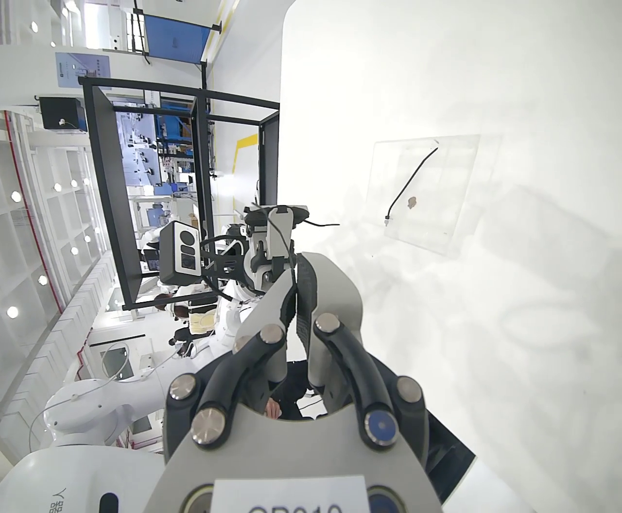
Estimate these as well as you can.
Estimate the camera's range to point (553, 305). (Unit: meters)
0.174 m
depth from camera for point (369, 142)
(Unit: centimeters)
32.8 cm
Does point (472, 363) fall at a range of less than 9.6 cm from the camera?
nope
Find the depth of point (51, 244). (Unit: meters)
3.255 m
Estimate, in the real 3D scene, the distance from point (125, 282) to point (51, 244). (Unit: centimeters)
396.6 cm
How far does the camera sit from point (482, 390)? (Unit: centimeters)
22.8 cm
